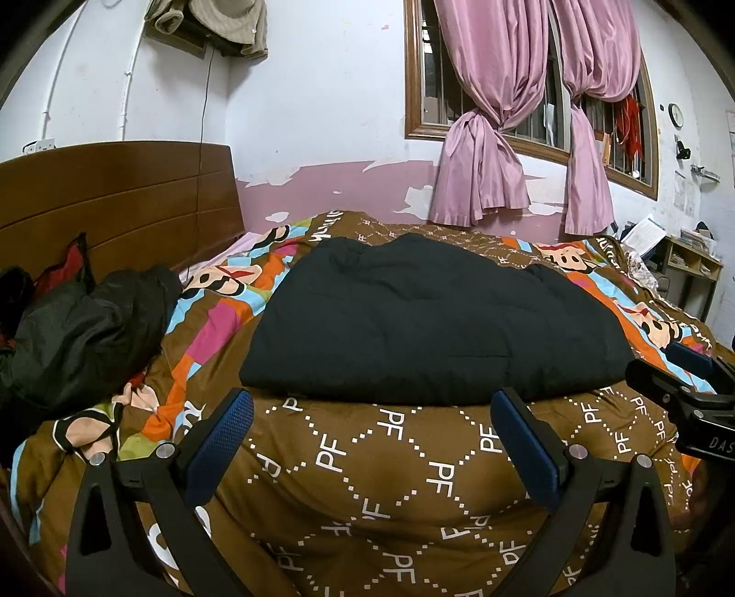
Guess how far the surface at (193,402) is from the lens.
Answer:
32.9 cm
Give me the range from the camera to the surface at (293,239).
Answer:
98.7 cm
How much distance separates the camera from the surface at (464,99)?
Answer:
104.2 cm
Estimate depth: the surface at (263,128).
Answer:
111.4 cm
Estimate the camera's range to the surface at (200,214).
Answer:
93.7 cm
What depth would a depth sensor at the camera report for the surface at (430,104)?
Answer:
110.1 cm
need distance the surface at (263,128) to the surface at (430,104)
Answer:
83.2 cm
What is the direct line distance between the surface at (193,402) and the surface at (305,442)?
Answer:
20.7 cm
